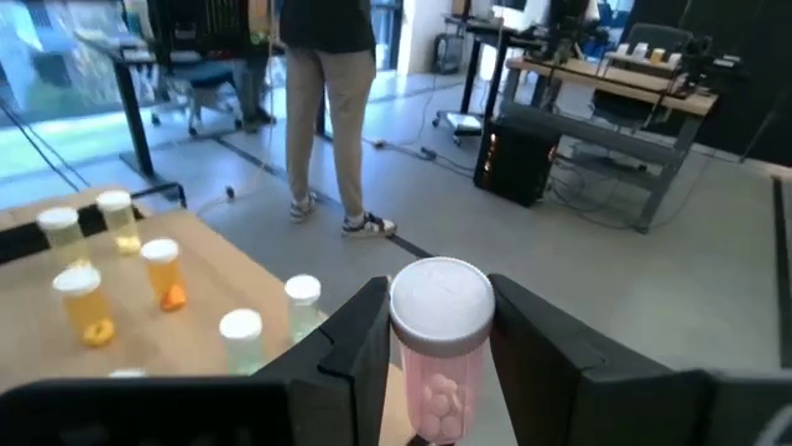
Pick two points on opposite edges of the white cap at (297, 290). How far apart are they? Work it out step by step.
True size ≈ 2.6 cm
Opposite edges: (285, 290), (319, 290)
Size in pixels = 319 - 285 = 34 px
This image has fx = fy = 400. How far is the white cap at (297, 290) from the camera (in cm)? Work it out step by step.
Depth = focal length * true size / size in pixels = 400 * 2.6 / 34 = 30.6 cm
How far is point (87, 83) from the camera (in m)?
3.048
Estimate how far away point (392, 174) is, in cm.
292.9
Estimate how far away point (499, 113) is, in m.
2.788
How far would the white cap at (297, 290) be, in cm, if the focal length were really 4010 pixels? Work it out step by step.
Depth = focal length * true size / size in pixels = 4010 * 2.6 / 34 = 306.6 cm
